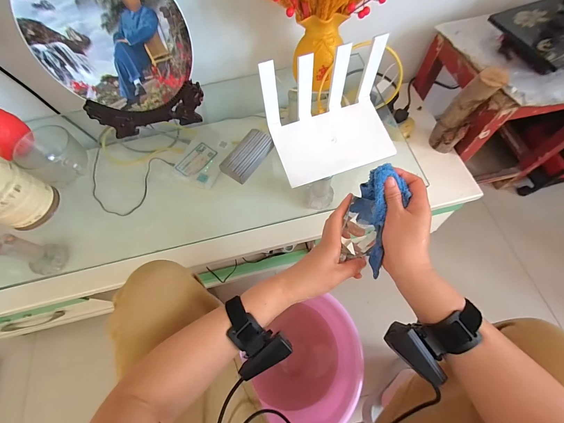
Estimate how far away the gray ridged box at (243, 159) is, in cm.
52.5
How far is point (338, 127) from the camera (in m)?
0.410
